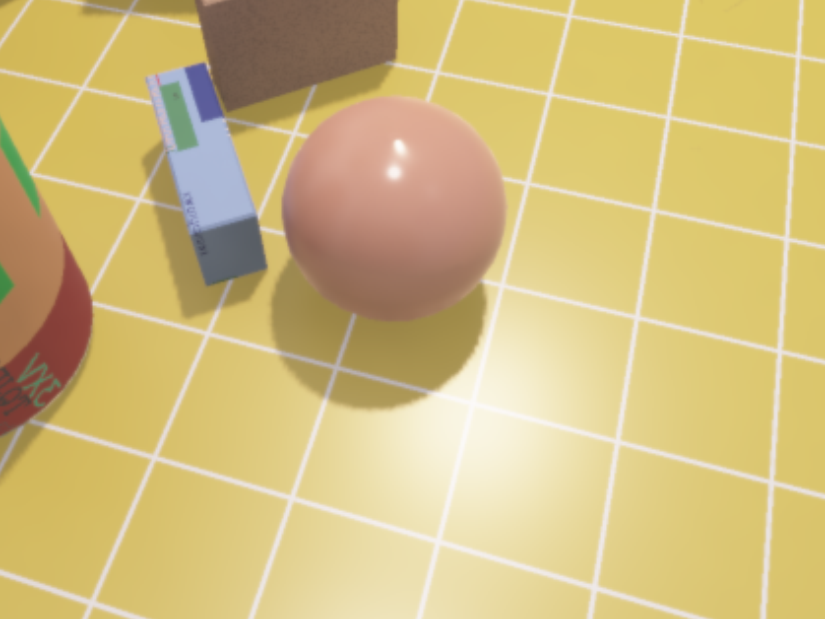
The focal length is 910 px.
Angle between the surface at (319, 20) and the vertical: 0°
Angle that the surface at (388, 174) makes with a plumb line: 68°
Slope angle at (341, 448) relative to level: 0°
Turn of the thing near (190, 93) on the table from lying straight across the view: 70°
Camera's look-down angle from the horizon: 60°
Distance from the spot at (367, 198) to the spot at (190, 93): 0.079 metres
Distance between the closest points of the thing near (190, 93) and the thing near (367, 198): 0.007 metres
